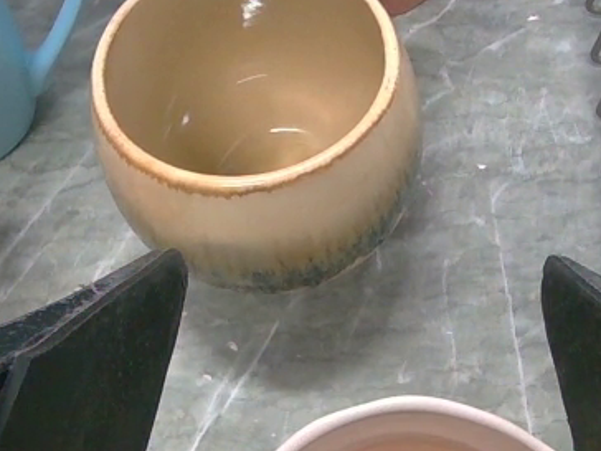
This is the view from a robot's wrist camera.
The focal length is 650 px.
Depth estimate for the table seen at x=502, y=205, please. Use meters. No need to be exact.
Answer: ~0.25 meters
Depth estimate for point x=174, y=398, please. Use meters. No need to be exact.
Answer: ~0.23 meters
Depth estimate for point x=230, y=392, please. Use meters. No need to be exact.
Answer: ~0.23 meters
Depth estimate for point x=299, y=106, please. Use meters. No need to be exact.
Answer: ~0.25 meters
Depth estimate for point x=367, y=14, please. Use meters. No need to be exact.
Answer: ~0.19 meters
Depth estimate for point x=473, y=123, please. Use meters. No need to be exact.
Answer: ~0.26 meters
